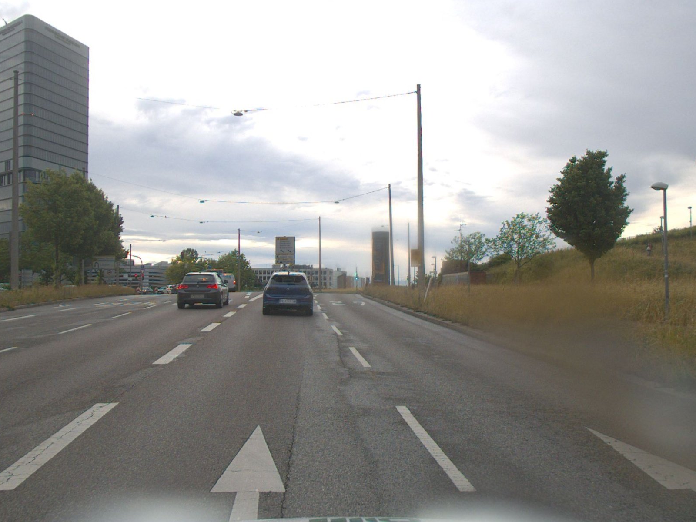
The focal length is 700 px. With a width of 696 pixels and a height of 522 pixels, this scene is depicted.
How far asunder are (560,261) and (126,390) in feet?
252

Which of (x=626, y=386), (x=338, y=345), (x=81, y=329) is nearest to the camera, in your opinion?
(x=626, y=386)

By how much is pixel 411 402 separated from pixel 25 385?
192 inches

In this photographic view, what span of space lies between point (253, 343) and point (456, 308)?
9.61 metres

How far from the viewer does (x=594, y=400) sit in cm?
802

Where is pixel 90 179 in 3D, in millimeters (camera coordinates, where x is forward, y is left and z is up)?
(59650, 22070, 6709)

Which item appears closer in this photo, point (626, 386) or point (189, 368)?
point (626, 386)

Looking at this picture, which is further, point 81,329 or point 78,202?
point 78,202

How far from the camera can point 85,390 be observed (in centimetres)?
830

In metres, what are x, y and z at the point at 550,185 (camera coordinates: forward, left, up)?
(36.94, -10.59, 3.77)

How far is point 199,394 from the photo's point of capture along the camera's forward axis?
8070mm

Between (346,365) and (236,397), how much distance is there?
314cm

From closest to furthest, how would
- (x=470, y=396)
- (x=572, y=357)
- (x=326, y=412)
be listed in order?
(x=326, y=412) < (x=470, y=396) < (x=572, y=357)

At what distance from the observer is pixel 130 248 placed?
73646 millimetres

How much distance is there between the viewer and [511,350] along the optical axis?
13321 mm

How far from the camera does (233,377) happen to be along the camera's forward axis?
30.3 ft

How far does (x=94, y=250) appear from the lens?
6013 centimetres

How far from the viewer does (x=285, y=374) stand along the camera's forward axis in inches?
380

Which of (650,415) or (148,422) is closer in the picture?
(148,422)

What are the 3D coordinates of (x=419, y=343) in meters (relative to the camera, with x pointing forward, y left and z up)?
(14.29, -1.46, -1.59)

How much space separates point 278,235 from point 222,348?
63091 mm

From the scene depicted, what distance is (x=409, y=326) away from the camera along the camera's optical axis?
18.6 m

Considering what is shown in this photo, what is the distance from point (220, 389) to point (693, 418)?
5.15 m
